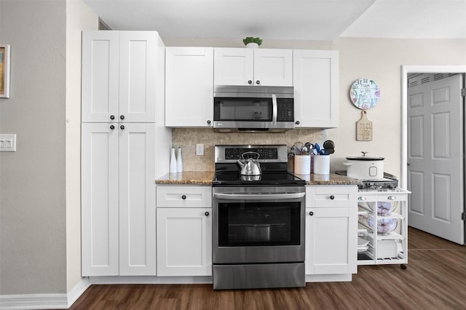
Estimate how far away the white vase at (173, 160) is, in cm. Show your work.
Endpoints: (173, 147), (173, 173)
Actual size: about 26.1 cm
Size in pixels = 173 - 147 = 26 px
Focal length: about 280 px
Depth = focal length * actual size / size in pixels = 280 * 26.1 / 26 = 281.1 cm
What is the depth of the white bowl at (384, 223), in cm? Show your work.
Endpoints: (366, 221), (397, 224)
Actual size: about 30.6 cm
Size in pixels = sqrt((397 - 366)^2 + (224 - 221)^2) = 31 px
Depth = focal length * actual size / size in pixels = 280 * 30.6 / 31 = 276.4 cm
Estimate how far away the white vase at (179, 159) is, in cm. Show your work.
Endpoints: (179, 146), (180, 172)
Actual size: about 26.6 cm
Size in pixels = sqrt((180 - 179)^2 + (172 - 146)^2) = 26 px
Depth = focal length * actual size / size in pixels = 280 * 26.6 / 26 = 286.5 cm
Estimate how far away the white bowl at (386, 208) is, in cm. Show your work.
Endpoints: (377, 207), (395, 207)
Actual size: about 17.5 cm
Size in pixels = 395 - 377 = 18 px
Depth = focal length * actual size / size in pixels = 280 * 17.5 / 18 = 272.2 cm
